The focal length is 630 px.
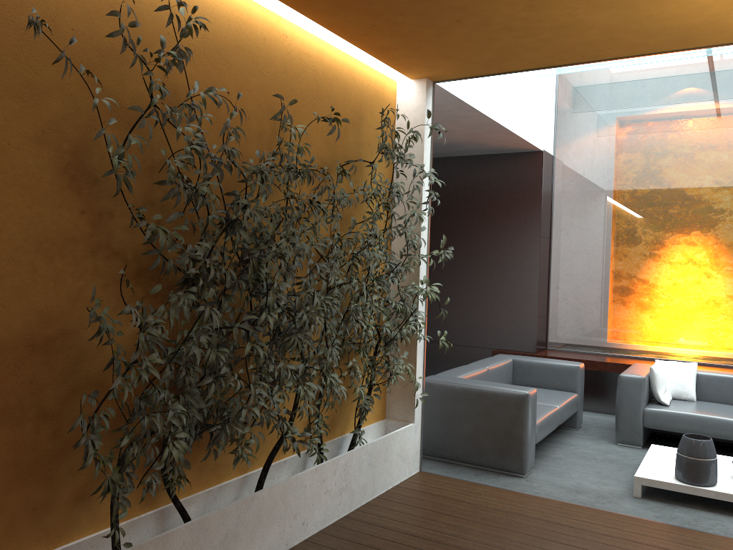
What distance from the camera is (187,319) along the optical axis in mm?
2608

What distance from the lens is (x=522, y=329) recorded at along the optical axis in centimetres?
760

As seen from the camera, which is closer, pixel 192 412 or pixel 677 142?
pixel 192 412

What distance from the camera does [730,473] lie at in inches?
183

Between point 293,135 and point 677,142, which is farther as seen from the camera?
point 677,142

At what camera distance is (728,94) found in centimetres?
694

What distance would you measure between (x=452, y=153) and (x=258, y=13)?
185 inches

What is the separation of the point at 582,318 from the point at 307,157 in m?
4.99

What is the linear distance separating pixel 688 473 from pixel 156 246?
3.79 metres

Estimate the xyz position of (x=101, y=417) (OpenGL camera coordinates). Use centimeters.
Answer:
(-92, -50, -221)

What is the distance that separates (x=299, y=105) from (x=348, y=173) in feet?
2.18

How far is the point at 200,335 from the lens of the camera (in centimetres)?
261

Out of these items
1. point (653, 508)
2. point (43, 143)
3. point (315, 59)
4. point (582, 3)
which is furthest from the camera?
point (653, 508)

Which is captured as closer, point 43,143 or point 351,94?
point 43,143

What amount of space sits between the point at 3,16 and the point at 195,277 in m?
1.26

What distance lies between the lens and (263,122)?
355 centimetres

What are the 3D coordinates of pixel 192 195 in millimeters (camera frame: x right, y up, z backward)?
(-741, 340, -2708)

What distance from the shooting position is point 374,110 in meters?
4.59

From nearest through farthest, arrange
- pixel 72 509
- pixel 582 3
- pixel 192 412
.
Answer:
pixel 72 509 < pixel 192 412 < pixel 582 3

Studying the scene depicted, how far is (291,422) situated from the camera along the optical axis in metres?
3.32

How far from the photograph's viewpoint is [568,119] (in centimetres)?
781

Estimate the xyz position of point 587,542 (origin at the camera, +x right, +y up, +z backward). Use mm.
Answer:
(1287, -1558, -3699)

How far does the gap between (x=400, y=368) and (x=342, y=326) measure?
0.83 meters
